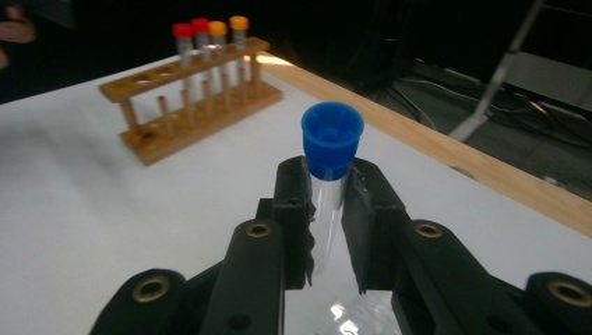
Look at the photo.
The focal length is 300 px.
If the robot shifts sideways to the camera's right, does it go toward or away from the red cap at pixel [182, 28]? away from
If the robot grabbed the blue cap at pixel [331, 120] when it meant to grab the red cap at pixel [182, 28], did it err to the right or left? right
